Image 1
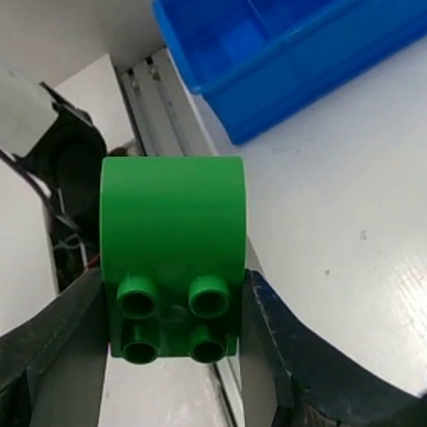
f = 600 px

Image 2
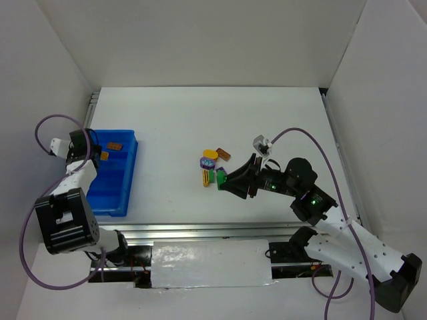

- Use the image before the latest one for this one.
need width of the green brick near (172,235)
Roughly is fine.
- ~3cm
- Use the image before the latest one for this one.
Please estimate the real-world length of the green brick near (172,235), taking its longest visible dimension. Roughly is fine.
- ~5cm
